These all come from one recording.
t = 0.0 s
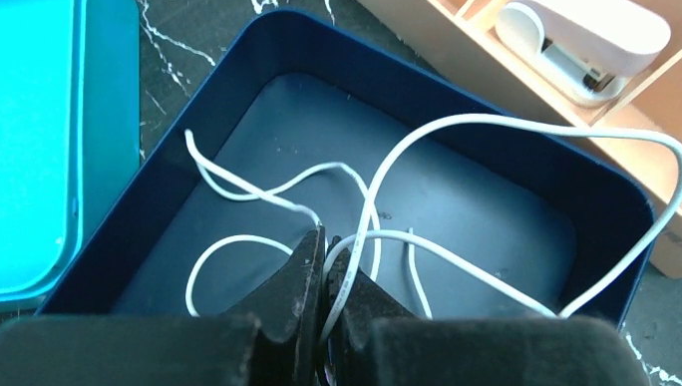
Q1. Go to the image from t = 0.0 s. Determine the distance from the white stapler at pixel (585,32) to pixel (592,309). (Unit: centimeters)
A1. around 11.3cm

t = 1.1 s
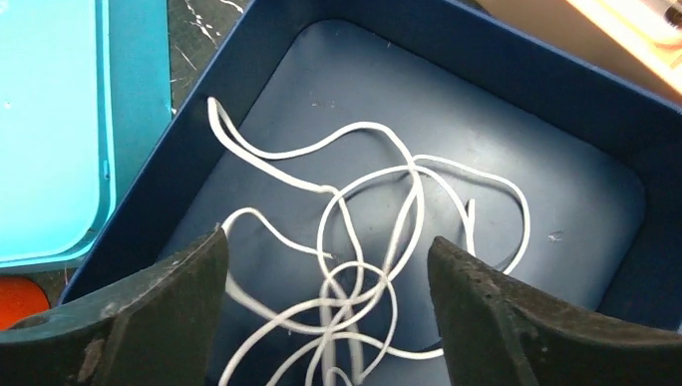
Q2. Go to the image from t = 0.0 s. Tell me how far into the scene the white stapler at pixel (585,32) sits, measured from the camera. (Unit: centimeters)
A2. around 18.0cm

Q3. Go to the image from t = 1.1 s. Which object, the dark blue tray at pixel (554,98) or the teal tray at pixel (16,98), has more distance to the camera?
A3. the teal tray

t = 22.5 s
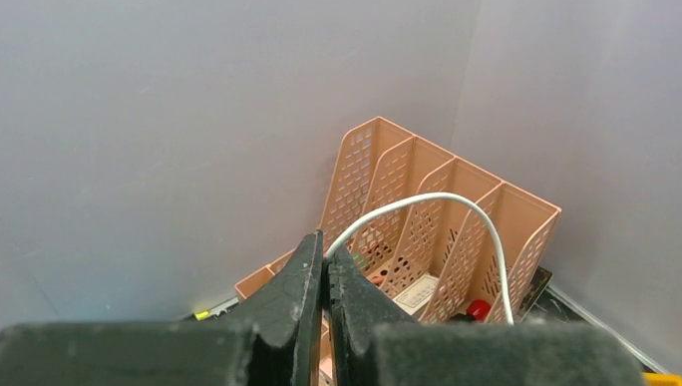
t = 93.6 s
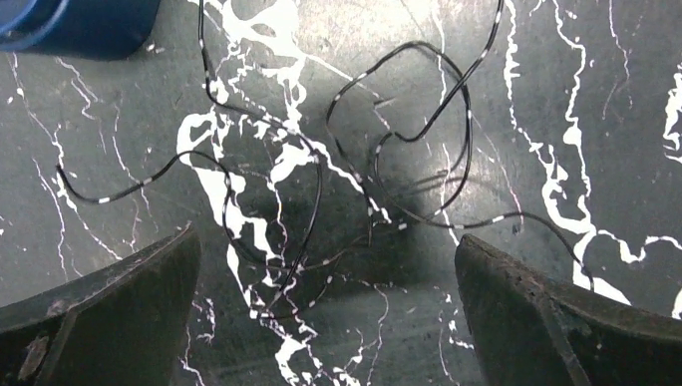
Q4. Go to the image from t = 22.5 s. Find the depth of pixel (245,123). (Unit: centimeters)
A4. around 62.9cm

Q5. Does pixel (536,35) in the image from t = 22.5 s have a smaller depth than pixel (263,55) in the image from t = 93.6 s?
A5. no

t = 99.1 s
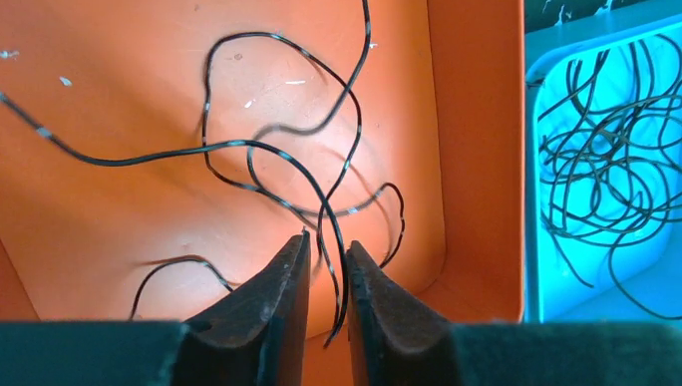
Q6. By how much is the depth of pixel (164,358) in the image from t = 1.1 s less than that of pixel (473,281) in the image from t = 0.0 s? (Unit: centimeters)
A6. 11.4cm

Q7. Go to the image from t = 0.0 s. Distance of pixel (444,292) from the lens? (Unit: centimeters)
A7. around 20.8cm

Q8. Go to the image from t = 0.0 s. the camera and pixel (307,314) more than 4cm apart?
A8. yes

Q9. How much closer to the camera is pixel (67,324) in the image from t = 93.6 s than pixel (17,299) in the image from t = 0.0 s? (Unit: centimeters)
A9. 8.4cm

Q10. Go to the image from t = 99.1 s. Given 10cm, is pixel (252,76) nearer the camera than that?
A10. no

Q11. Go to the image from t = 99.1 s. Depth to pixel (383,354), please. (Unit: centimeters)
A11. around 6.1cm

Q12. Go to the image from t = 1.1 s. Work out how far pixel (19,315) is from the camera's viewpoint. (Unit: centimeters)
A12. around 19.4cm

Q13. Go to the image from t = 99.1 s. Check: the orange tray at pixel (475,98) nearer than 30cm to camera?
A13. yes

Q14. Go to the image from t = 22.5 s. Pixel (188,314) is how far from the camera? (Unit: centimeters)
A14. around 75.4cm

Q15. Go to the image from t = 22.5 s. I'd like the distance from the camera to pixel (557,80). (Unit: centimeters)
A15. around 68.8cm

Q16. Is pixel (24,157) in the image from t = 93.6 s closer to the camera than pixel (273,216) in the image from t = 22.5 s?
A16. yes

